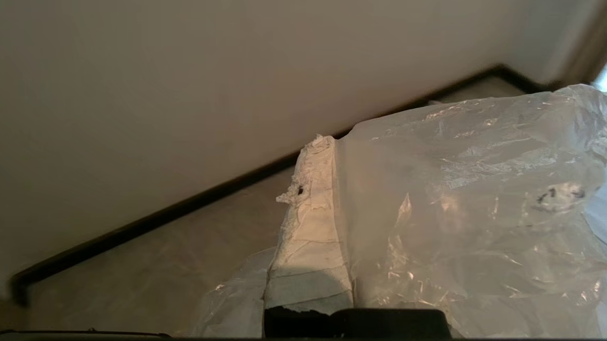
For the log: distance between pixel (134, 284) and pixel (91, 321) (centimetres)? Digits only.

10.6

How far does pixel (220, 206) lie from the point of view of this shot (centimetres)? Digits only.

91.4

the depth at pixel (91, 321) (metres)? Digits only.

0.727

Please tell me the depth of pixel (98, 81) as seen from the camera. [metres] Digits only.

0.555

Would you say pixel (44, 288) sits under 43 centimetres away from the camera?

Nope.

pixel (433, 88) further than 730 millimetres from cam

Yep.

